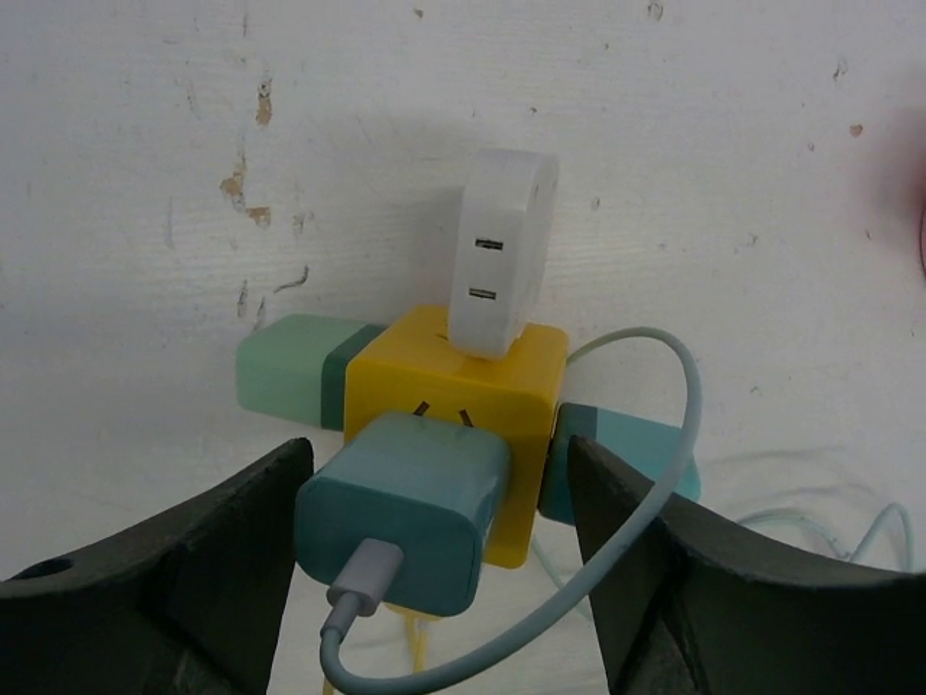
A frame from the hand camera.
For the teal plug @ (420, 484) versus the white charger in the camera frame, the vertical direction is down.
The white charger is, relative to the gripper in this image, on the right.
